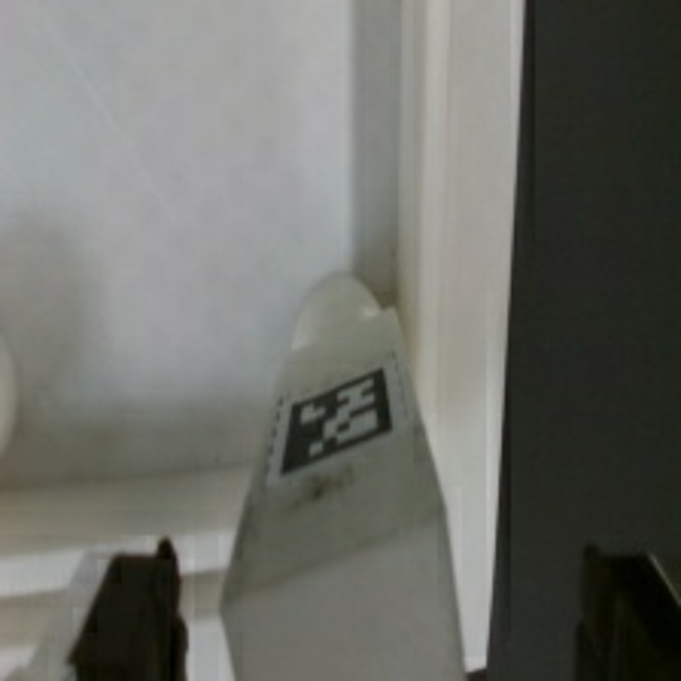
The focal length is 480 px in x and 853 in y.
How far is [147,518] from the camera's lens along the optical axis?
140 mm

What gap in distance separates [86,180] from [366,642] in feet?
0.398

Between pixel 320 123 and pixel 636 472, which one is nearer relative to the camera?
pixel 320 123

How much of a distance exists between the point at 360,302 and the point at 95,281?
0.081 metres

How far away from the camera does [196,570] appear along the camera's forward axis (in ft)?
0.464

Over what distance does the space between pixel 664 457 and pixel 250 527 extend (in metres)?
0.183

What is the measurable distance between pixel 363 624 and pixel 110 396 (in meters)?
0.117

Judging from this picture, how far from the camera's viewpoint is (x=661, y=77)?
0.168 meters

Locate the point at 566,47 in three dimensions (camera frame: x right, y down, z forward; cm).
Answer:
(7.4, -5.4, 16.1)

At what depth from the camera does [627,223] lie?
174 millimetres

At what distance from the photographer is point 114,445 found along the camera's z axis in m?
0.155

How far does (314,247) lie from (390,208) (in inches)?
1.03

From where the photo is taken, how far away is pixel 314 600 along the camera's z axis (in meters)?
0.065

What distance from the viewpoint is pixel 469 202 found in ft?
0.435

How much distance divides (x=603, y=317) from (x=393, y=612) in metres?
0.144

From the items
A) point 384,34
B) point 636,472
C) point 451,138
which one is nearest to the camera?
point 451,138

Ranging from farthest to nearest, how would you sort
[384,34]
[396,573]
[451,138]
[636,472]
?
[636,472] → [384,34] → [451,138] → [396,573]

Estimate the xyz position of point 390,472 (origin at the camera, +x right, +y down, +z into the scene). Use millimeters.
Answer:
(7, 12, 74)

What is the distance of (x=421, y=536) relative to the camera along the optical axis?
0.065 m

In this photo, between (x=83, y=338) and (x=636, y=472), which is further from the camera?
(x=636, y=472)

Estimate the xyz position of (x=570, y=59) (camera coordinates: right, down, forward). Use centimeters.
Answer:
(7.5, -5.2, 16.2)

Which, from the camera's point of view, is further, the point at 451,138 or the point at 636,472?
the point at 636,472

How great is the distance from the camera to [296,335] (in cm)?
15.5
